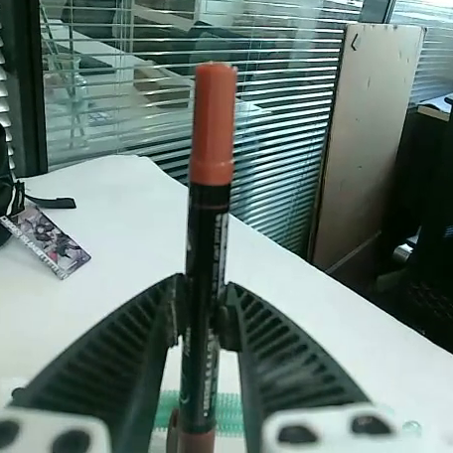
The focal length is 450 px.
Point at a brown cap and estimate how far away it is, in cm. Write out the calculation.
Position in the image: (215, 93)
Endpoints: (210, 185), (215, 63)
Size in pixels = √((215 − 210)² + (185 − 63)²) = 122 px
True size ≈ 3.2 cm
Distance from the camera = focal length × true size ÷ size in pixels = 450 × 3.2 ÷ 122 = 11.8 cm
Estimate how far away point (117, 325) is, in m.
0.110
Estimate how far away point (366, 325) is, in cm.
51.7
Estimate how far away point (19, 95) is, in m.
0.646
